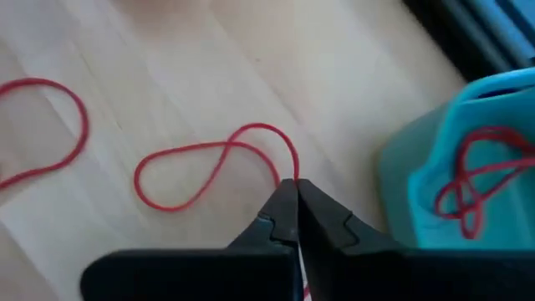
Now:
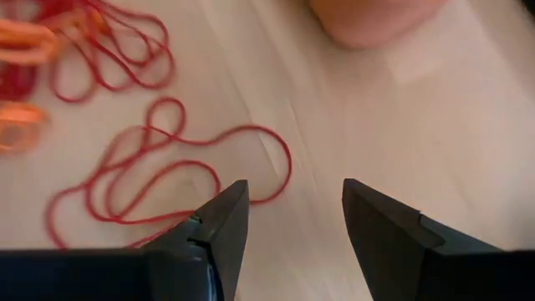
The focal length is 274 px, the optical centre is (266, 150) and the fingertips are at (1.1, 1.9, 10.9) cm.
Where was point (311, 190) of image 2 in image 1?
[118, 141]
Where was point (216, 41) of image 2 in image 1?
out of view
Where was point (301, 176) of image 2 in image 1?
[103, 127]
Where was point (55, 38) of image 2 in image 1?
out of view
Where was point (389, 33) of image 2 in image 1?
out of view
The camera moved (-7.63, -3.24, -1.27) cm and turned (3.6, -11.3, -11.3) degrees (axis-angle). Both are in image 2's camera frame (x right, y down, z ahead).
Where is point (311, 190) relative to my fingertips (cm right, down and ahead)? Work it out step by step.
Match in image 1: (118, 141)
Lens distortion: small
With the camera's turn undone = (118, 141) rotated by (-3.6, 11.3, 11.3) degrees = (184, 137)
Disparity in x = 184 − 311 = -127 px
Pixels from centre = 184 − 266 = -82 px
Depth = (focal length × move right − pixels from centre × move ahead) / disparity = (274 × (-7.63) − (-82) × (-1.27)) / (-127) = (-2090.62 − 104.14) / (-127) = -2194.76 / (-127) = 17.3 cm
Right of the camera = (x − centre x) × depth / focal length = (311 − 266) × 17.3 / 274 = 2.8 cm
Down from the camera = (y − centre y) × depth / focal length = (190 − 150) × 17.3 / 274 = 2.5 cm
From the fingertips = (right, down, depth) − fingertips = (2.8, 2.5, 17.3) − (1.1, 1.9, 10.9) = (1.7, 0.6, 6.4) cm
Between the fingers? no
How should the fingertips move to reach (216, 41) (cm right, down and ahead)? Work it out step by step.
Match in image 1: out of view, so can't triangulate
Depth ≈ 18.6 cm
Right of the camera = (x − centre x) × depth / focal length = (216 − 266) × 18.6 / 274 = -3.4 cm
Down from the camera = (y − centre y) × depth / focal length = (41 − 150) × 18.6 / 274 = -7.4 cm
From the fingertips = (right, down, depth) − fingertips = (-3.4, -7.4, 18.6) − (1.1, 1.9, 10.9) = (-4.5, -9.3, 7.7) cm
Between the fingers? no
